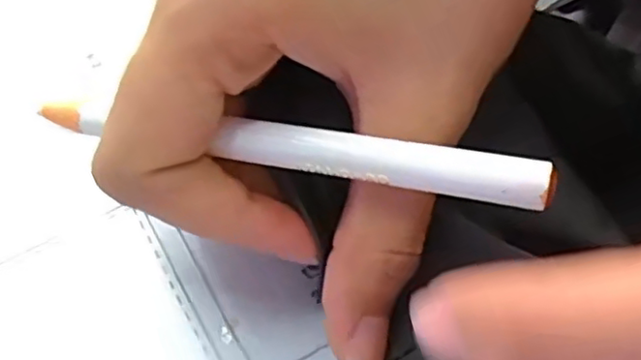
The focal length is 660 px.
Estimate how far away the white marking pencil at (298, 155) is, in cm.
13.7
